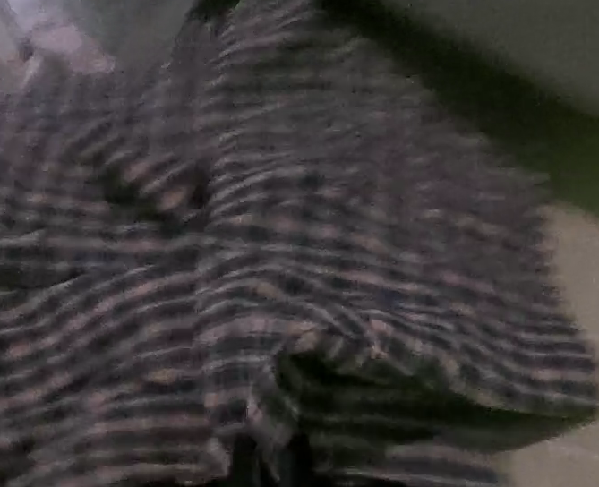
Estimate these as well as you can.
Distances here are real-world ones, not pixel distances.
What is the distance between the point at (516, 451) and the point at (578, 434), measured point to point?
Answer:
23 mm
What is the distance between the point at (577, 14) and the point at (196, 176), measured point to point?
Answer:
126 mm
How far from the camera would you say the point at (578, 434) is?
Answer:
185 mm
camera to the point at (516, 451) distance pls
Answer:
181 mm
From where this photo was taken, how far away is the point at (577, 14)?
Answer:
174 mm
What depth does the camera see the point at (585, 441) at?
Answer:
184 mm
